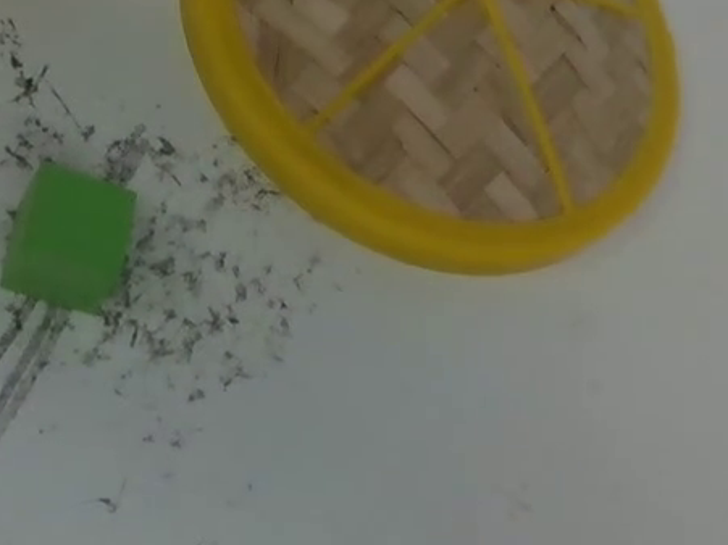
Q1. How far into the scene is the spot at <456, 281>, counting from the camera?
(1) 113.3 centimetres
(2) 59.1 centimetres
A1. (2)

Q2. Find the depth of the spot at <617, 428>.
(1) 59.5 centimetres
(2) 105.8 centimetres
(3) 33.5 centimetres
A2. (1)

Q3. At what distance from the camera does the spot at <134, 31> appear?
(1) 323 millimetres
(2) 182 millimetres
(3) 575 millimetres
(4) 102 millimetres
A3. (3)

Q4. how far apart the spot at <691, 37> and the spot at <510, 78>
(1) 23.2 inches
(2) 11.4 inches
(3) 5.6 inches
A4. (3)

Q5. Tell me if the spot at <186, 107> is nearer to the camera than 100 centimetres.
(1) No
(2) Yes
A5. (2)

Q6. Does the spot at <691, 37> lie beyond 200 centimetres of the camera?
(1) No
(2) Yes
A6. (1)

